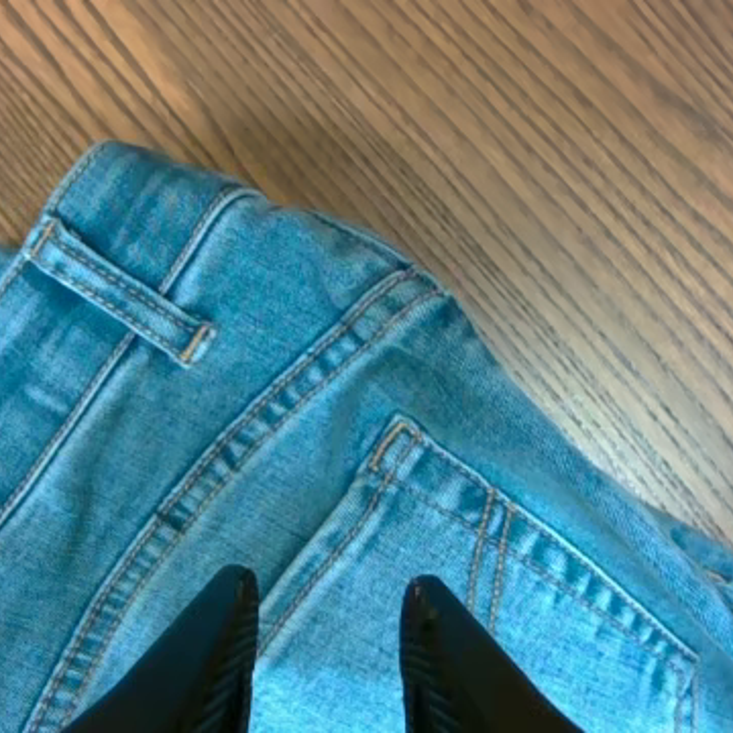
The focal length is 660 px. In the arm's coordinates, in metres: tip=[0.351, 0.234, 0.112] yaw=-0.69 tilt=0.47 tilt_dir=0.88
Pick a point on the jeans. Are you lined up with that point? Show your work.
Jeans: pixel (220, 396)
Spot straight below the gripper: (330, 480)
Error right in the picture: about -0.035 m
Error up in the picture: about 0.027 m
Picture right, in the arm's axes = (cos(yaw), sin(yaw)) = (cos(-0.69), sin(-0.69)) = (0.771, -0.637)
Picture up, in the arm's axes = (-sin(yaw), cos(yaw)) = (0.637, 0.771)
Move = error right * picture right + error up * picture up = -0.035 * (0.771, -0.637) + 0.027 * (0.637, 0.771) = (-0.010, 0.043) m
Goal = tip + move = (0.351, 0.234) + (-0.010, 0.043) = (0.341, 0.277) m
Distance to move = sqrt((-0.010)^2 + 0.043^2) = 0.044 m
Lined up (within 0.02 m)? 0.044 >= 0.02, so no
